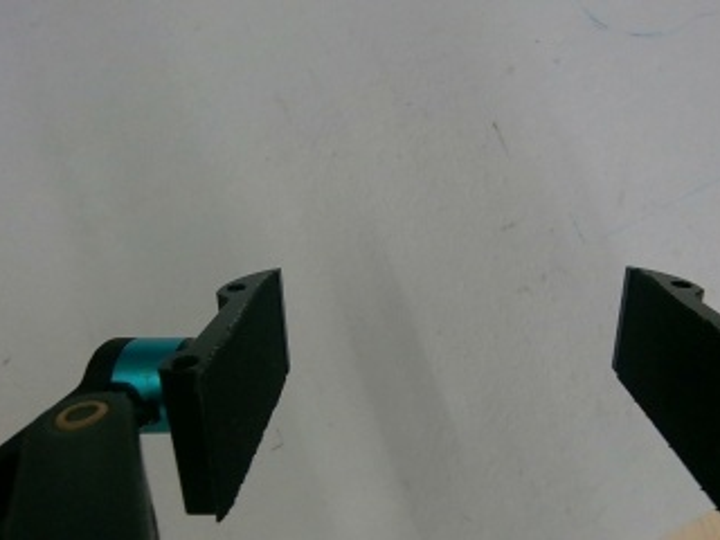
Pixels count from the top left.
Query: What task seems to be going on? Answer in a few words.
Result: No clear task; gripper open over a bare surface
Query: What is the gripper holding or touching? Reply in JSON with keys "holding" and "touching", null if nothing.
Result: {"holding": null, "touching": null}
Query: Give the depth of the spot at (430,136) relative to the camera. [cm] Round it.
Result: 21
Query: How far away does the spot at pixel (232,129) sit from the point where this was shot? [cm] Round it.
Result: 21
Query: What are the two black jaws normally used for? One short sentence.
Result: They close together to grasp and hold objects.
